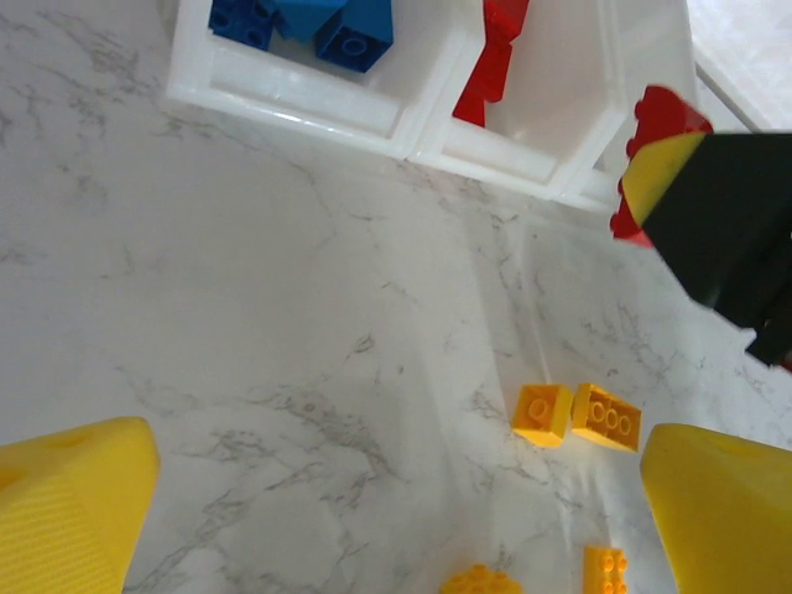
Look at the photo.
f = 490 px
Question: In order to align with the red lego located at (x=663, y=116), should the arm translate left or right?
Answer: From the hand's current position, the red lego located at (x=663, y=116) is to the right.

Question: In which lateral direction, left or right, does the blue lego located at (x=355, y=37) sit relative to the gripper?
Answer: In this image, the blue lego located at (x=355, y=37) sits on the gripper's left.

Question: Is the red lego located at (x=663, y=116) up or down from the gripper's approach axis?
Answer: For pointing at the red lego located at (x=663, y=116), the required vertical shift in gripper coordinates is up.

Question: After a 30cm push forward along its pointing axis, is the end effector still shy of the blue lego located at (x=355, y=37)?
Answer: nope

